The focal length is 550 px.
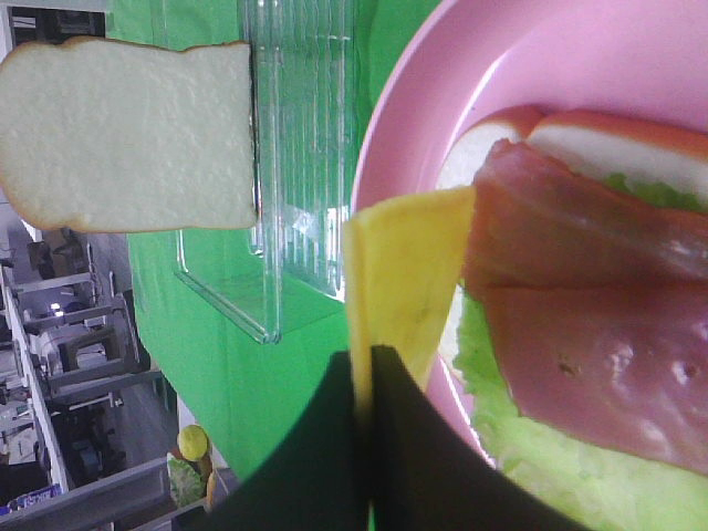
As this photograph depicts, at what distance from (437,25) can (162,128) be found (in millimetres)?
192

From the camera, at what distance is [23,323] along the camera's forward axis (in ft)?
10.804

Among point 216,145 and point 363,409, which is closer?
point 363,409

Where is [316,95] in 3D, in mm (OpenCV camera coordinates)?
(-18, -73, 272)

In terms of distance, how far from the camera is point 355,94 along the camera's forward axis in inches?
9.78

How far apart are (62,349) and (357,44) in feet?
11.818

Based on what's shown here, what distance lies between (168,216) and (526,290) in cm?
22.6

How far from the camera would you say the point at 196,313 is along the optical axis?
1.589 ft

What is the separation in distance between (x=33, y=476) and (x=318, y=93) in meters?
3.485

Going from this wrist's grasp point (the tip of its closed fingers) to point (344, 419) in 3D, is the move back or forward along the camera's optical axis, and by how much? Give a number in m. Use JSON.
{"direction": "back", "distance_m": 0.033}

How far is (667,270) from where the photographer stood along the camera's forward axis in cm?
11.7

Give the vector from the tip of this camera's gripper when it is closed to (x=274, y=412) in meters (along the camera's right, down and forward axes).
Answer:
(-0.053, 0.083, 0.256)

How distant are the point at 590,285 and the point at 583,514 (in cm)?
7.0

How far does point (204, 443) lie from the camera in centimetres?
120.0

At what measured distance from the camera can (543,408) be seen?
15.5 centimetres

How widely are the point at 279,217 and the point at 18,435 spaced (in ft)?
12.471

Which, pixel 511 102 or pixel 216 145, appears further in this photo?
pixel 216 145

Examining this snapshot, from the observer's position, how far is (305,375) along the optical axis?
1.083 ft

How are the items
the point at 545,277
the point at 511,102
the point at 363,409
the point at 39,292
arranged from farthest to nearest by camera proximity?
the point at 39,292 → the point at 511,102 → the point at 545,277 → the point at 363,409

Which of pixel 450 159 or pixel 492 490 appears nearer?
pixel 492 490

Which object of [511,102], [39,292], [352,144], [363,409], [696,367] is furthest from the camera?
[39,292]

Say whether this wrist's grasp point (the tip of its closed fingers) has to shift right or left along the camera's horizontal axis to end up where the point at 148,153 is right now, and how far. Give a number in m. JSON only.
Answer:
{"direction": "left", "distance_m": 0.112}

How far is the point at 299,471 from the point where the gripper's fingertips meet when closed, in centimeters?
4.8

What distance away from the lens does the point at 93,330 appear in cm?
345.9

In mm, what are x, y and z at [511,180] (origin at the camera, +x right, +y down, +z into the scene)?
(42, -17, 148)

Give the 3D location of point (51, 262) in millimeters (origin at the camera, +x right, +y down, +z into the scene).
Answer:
(-2211, 136, 4089)

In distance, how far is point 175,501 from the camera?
48.49 inches
